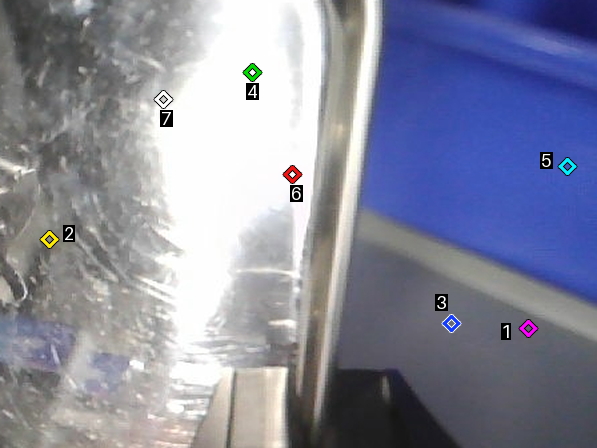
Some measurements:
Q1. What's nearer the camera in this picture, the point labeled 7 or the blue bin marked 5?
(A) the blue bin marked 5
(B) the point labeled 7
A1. B

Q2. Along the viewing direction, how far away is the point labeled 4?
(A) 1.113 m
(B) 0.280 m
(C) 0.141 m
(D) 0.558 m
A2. C

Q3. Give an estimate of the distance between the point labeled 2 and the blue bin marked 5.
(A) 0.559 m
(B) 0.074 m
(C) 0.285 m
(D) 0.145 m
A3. C

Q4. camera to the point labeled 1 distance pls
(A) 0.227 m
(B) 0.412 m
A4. B

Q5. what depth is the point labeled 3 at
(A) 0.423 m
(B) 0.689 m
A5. A

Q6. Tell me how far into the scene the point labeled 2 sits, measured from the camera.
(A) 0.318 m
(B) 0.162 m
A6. B

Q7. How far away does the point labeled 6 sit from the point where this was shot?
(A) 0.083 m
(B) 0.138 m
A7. B

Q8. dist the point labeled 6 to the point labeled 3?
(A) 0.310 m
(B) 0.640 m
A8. A

